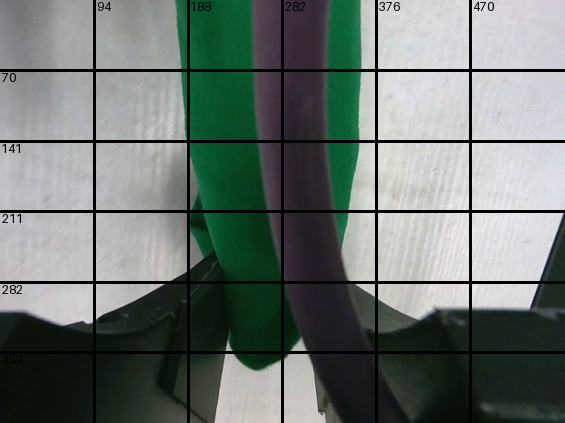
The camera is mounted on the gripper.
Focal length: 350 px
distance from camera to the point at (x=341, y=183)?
12.3 cm.
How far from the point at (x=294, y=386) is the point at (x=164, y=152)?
14.4 cm.
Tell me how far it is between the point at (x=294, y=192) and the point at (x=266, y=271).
5.5 cm.
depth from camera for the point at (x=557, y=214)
19.6 cm.
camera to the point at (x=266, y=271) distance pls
11.6 cm.
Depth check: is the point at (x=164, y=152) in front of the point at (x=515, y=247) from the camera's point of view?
Yes.
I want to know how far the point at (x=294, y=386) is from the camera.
19.5 cm.
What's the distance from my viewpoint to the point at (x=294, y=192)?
6.6 cm.
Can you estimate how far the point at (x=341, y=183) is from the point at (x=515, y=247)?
13.8 cm.
